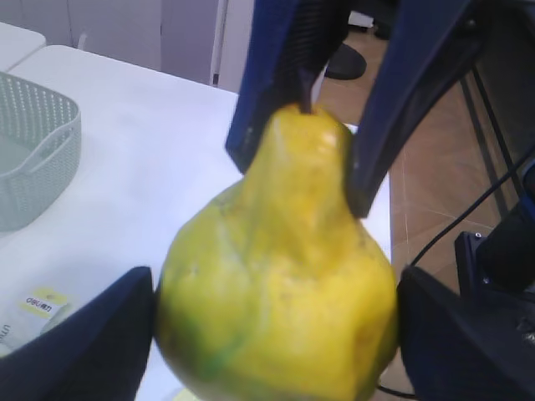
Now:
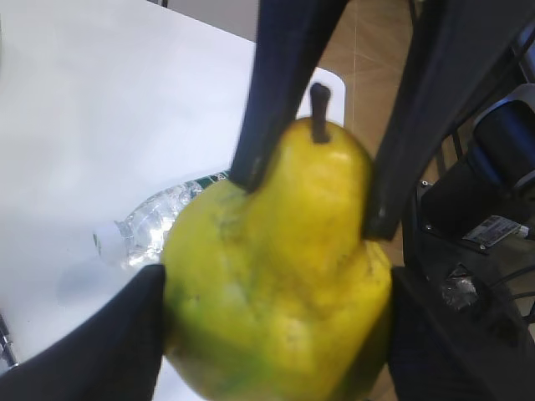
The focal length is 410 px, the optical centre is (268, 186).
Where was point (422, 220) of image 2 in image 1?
[479, 273]
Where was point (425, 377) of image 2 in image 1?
on the gripper
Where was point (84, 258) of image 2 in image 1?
hidden
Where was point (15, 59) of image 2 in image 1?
[93, 147]
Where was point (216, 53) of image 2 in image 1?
hidden
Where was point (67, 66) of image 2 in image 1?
[135, 149]
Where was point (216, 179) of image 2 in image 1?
hidden
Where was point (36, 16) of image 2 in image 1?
[109, 108]
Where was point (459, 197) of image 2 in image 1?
[514, 249]
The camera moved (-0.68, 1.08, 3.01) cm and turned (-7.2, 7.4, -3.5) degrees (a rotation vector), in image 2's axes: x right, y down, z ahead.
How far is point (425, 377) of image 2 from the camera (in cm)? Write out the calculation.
In image 1: it moves with the camera, so can't triangulate
Estimated depth: about 8.1 cm
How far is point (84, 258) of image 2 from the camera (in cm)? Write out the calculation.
In image 1: hidden, so can't triangulate
Estimated depth: about 36.0 cm
